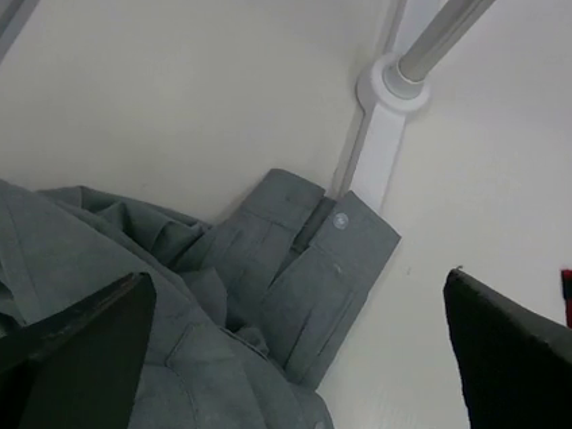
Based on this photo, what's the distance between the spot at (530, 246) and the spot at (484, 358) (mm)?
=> Approximately 372 millimeters.
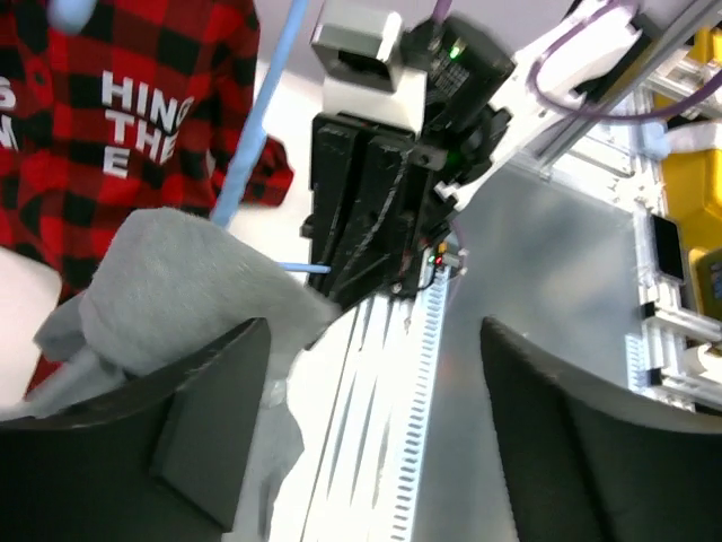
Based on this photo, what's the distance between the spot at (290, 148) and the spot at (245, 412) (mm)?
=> Approximately 644 millimeters.
